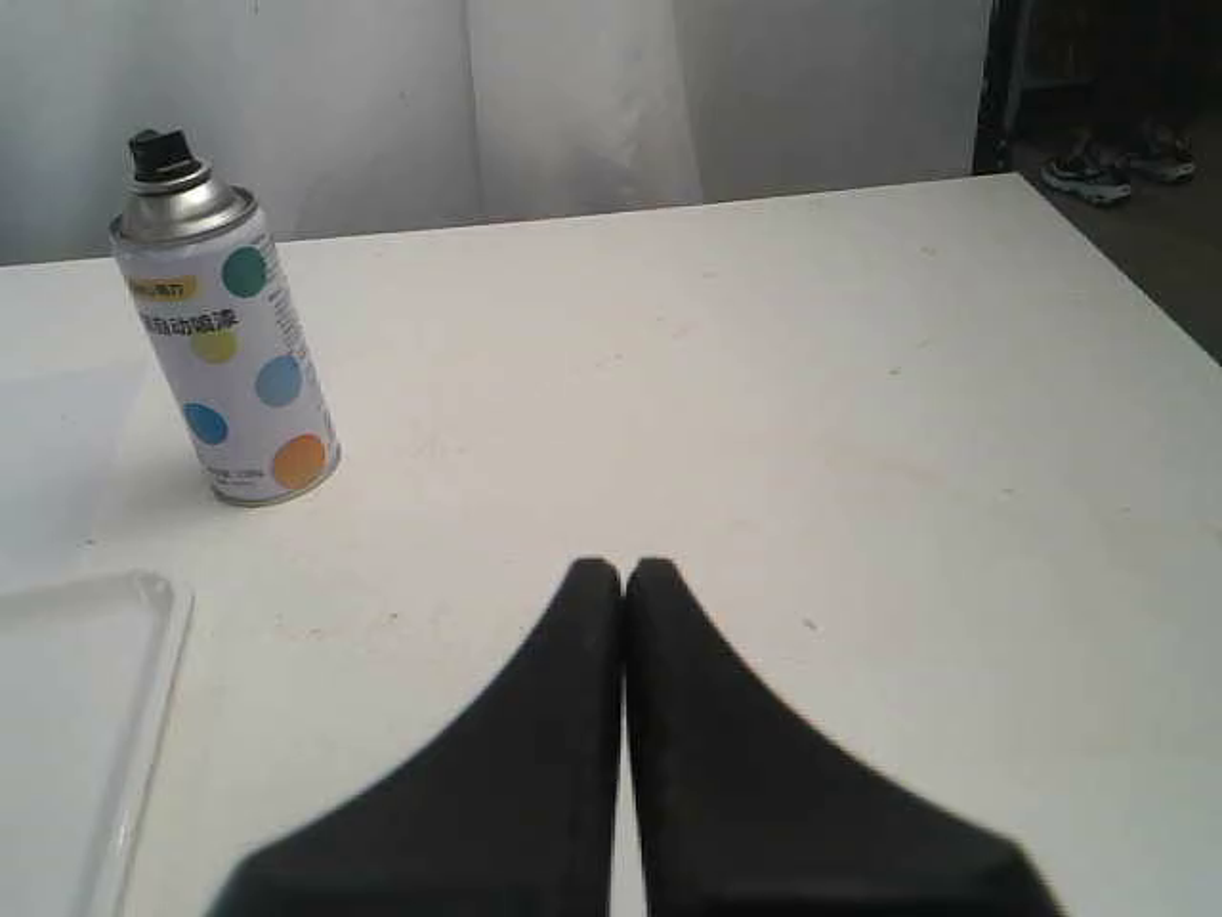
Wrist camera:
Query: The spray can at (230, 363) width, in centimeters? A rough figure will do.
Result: 6 centimeters
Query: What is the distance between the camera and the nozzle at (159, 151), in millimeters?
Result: 371 millimeters
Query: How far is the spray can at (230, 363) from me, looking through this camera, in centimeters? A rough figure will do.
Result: 40 centimeters
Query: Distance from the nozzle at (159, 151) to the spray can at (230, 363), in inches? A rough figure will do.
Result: 3 inches
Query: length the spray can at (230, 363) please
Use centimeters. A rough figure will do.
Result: 17 centimeters
